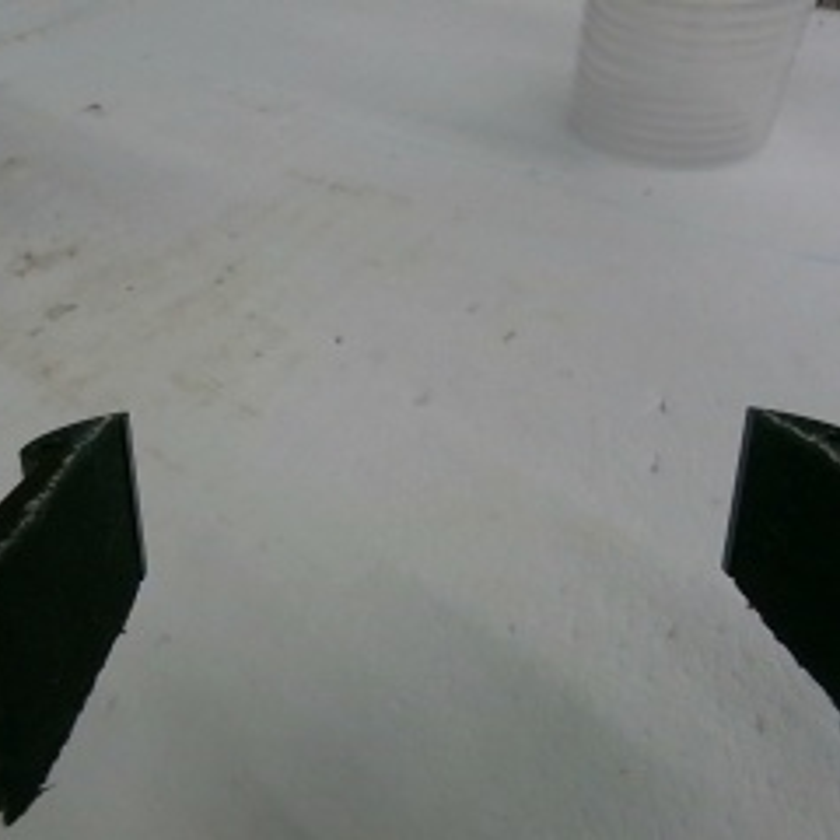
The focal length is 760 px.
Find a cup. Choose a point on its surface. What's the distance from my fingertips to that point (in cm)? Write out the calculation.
Where the fingertips would meet: at (411, 477), depth ≈ 11.2 cm
Cup: at (684, 61), depth ≈ 23.2 cm
Forward = object depth - fingertip depth = 23.2 - 11.2 = 12.0 cm
Right of the fingertips ≈ 9.4 cm
Down from the fingertips ≈ -11.9 cm
Total distance = sqrt(forward^2 + right^2 + down^2) = sqrt(12.0^2 + 9.4^2 + (-11.9)^2) = 19.3 cm
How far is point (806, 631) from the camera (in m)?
0.09
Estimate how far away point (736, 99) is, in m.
0.24
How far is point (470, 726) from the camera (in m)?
0.13
